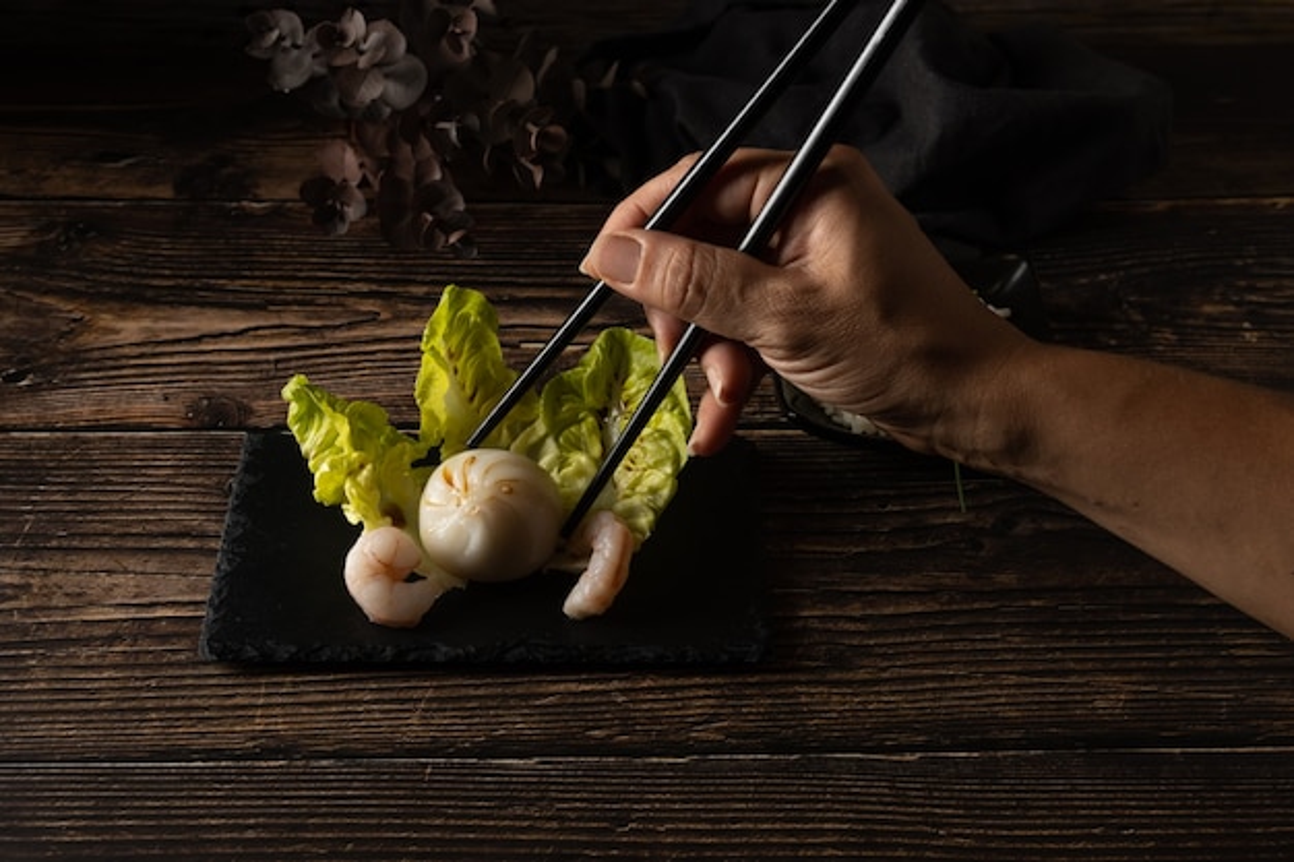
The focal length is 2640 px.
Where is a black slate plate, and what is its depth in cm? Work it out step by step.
Location: (486, 619)
Endpoints: (213, 581), (763, 586)
Size in pixels = sqrt((763 - 213)^2 + (586 - 581)^2) = 550 px
Actual size: about 20.9 cm
Distance from the camera = focal length * actual size / size in pixels = 2640 * 20.9 / 550 = 100.3 cm
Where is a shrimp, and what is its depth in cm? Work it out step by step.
Location: (391, 577)
Endpoints: (356, 540), (424, 612)
Size in pixels = sqrt((424 - 356)^2 + (612 - 540)^2) = 99 px
Actual size: about 3.7 cm
Distance from the camera = focal length * actual size / size in pixels = 2640 * 3.7 / 99 = 98.7 cm
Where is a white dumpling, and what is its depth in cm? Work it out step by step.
Location: (488, 515)
Endpoints: (418, 513), (561, 517)
Size in pixels = sqrt((561 - 418)^2 + (517 - 513)^2) = 143 px
Actual size: about 5.3 cm
Distance from the camera = focal length * actual size / size in pixels = 2640 * 5.3 / 143 = 97.8 cm
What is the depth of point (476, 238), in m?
1.23
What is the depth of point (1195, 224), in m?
1.27
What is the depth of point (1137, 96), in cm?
125.6
